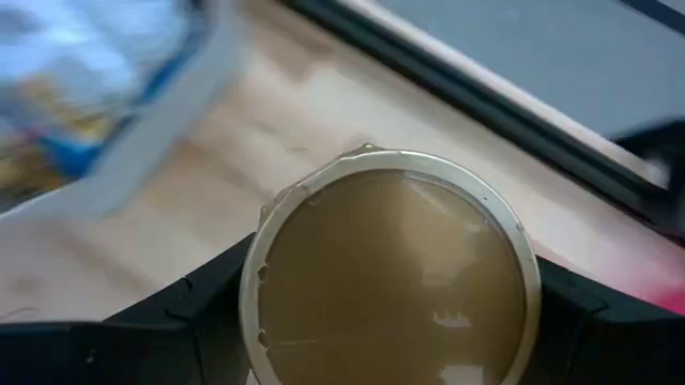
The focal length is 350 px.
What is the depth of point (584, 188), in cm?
24.9
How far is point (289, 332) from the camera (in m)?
0.07
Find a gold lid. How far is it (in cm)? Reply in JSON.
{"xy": [391, 282], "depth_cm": 6.8}
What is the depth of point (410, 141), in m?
0.26
